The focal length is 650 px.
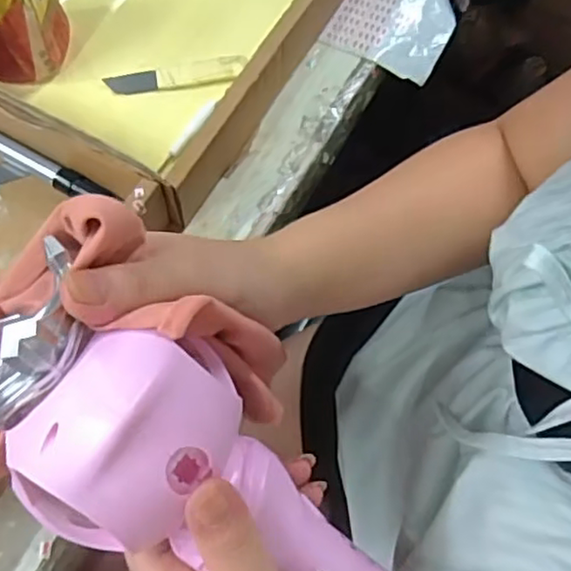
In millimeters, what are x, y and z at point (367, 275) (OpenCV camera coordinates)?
(40, -7, 335)

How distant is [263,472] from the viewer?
26.4cm

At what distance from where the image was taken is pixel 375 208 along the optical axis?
0.35 m

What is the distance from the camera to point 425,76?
1.622 ft

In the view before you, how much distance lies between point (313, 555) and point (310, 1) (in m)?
0.35

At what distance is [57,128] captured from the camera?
391mm

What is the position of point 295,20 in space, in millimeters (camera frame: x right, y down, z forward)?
(6, -183, 427)

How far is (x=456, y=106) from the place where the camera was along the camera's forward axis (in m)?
0.94

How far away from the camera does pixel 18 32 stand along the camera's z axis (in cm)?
41.0

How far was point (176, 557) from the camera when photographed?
0.26 m

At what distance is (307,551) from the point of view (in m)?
0.27

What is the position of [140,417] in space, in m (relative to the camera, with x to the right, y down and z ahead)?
(-0.047, 0.040, 0.205)

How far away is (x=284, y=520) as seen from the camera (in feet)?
0.87
